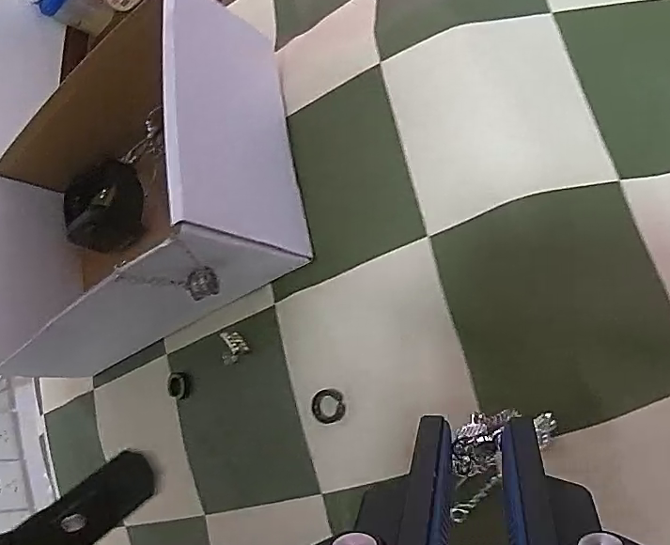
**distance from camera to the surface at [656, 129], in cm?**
approximately 19.0 cm

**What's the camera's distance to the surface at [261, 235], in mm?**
approximately 209 mm

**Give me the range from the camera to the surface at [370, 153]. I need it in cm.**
approximately 22.7 cm

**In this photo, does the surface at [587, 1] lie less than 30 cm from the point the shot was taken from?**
yes

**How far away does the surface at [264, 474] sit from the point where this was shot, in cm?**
approximately 23.8 cm

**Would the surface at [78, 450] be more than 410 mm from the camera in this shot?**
no

